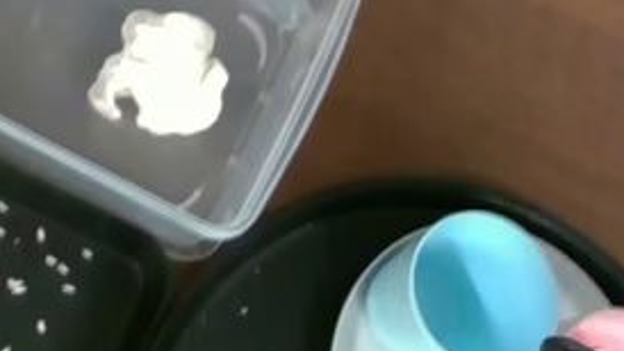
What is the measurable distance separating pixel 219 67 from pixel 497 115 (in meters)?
0.20

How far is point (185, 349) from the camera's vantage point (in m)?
0.41

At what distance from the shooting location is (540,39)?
553 millimetres

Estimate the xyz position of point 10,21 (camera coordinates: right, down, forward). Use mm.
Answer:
(-183, -93, 422)

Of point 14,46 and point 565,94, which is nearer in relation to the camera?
point 14,46

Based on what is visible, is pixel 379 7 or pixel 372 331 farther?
pixel 379 7

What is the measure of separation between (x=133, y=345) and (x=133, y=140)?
11.7cm

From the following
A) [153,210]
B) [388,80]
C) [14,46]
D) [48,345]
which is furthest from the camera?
[388,80]

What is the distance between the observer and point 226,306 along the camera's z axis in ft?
1.40

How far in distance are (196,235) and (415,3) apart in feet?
0.90

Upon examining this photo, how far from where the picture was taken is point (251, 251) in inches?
17.11

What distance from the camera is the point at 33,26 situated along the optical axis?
1.396 feet

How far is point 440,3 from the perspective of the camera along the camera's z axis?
21.07 inches

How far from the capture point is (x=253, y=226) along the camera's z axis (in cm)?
43.4

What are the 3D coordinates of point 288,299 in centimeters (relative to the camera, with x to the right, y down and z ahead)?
(-1.6, 7.2, 44.0)

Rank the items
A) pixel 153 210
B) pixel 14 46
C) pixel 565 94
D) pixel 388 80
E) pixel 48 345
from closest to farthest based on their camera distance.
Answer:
pixel 153 210, pixel 48 345, pixel 14 46, pixel 388 80, pixel 565 94

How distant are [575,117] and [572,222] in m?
0.07

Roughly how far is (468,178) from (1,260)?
29.5 centimetres

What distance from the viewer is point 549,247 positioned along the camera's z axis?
1.592 ft

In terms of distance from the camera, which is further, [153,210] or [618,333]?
[618,333]

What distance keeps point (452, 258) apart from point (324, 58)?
4.85 inches

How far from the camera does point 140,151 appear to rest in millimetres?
429

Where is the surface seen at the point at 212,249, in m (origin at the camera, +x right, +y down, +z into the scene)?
(-0.058, 0.042, 0.423)
